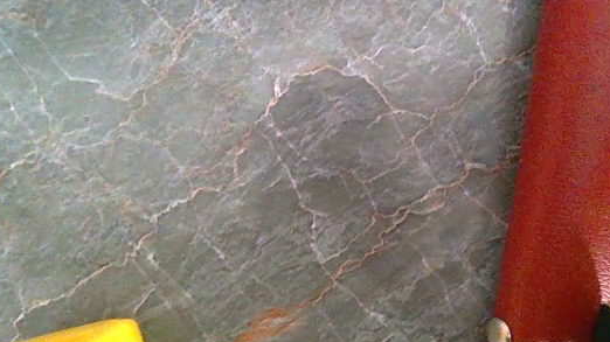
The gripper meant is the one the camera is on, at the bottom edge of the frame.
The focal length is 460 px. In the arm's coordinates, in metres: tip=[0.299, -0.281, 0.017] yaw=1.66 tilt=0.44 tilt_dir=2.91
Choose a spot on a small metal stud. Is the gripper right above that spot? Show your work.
Small metal stud: pixel (498, 330)
Where the gripper would land: (360, 318)
Gap right in the picture ≈ 0.028 m
Gap up in the picture ≈ -0.002 m
Picture right, in the arm's axes = (cos(yaw), sin(yaw)) = (cos(1.66), sin(1.66)) = (-0.089, 0.996)
Picture up, in the arm's axes = (-sin(yaw), cos(yaw)) = (-0.996, -0.089)
Move = gap right × picture right + gap up × picture up = 0.028 × (-0.089, 0.996) + (-0.002) × (-0.996, -0.089) = (-0.001, 0.028) m
New position = tip + move = (0.299, -0.281) + (-0.001, 0.028) = (0.298, -0.253) m
Distance to move = √((-0.001)² + 0.028²) = 0.028 m
Lined up (within 0.02 m)? 0.028 ≥ 0.02, so no
